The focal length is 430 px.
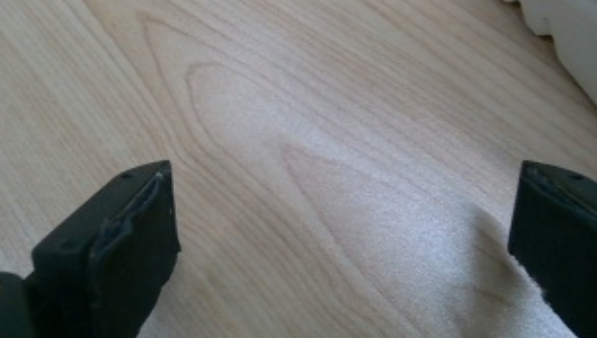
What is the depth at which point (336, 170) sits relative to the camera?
119 millimetres

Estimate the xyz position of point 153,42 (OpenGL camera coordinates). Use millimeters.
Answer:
(-49, 43, -142)

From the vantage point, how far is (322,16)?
0.14 metres

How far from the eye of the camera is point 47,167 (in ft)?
0.42

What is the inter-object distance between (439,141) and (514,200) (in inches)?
0.98

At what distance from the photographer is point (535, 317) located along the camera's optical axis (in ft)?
0.33

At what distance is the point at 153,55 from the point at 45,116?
0.126 feet

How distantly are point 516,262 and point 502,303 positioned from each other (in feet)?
0.04

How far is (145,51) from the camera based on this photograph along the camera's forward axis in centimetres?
14.1

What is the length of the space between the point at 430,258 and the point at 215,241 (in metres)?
0.06

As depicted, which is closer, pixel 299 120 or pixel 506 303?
pixel 506 303

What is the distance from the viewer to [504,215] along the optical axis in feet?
0.36

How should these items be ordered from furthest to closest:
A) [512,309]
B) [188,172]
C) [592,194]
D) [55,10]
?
[55,10]
[188,172]
[512,309]
[592,194]

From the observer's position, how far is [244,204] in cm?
11.8

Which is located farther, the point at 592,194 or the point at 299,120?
the point at 299,120

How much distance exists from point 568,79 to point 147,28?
5.34 inches

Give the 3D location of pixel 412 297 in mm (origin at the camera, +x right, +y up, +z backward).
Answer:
(28, -32, -105)

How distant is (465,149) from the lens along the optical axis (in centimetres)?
11.8

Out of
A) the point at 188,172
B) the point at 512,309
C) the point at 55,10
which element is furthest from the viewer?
the point at 55,10

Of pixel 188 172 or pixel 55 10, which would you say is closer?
pixel 188 172

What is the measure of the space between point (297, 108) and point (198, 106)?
1.21 inches

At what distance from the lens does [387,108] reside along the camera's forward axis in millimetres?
125

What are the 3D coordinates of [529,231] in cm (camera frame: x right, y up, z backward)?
(4.6, -1.2, -8.3)
